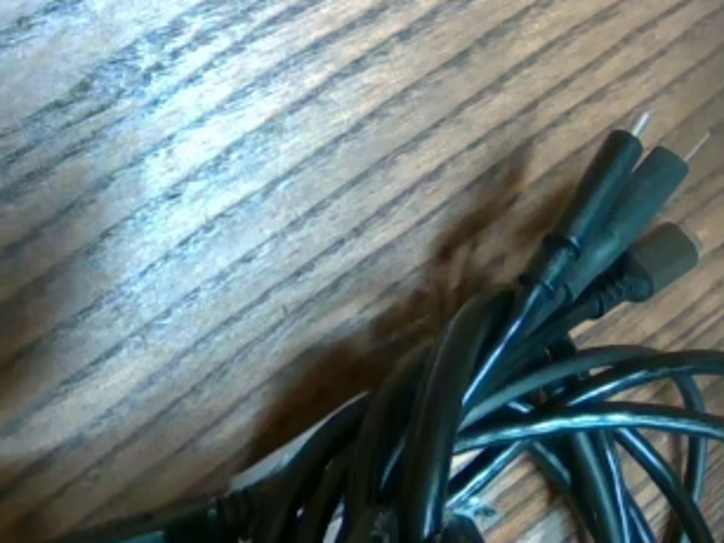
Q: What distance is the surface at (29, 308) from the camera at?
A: 11.9cm.
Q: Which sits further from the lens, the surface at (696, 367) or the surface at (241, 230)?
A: The surface at (696, 367).
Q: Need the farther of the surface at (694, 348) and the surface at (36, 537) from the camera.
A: The surface at (694, 348).
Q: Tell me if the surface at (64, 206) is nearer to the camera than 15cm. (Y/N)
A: Y.
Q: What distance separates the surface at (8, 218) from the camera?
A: 11.7cm.
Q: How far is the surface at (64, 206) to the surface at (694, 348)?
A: 13.8cm.
